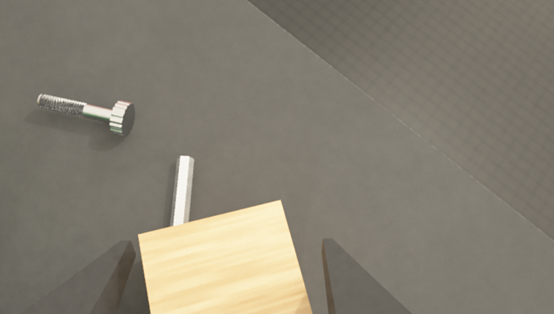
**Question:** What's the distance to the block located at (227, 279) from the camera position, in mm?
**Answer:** 97 millimeters.

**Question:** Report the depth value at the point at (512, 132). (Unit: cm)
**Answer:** 117.8 centimeters.

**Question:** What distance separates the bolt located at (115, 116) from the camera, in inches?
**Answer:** 5.4 inches.

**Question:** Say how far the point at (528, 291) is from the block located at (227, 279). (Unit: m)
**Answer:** 0.136 meters.

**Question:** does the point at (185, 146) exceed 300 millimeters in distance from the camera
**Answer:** Nope.

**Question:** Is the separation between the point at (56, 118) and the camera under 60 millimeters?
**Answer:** Nope.

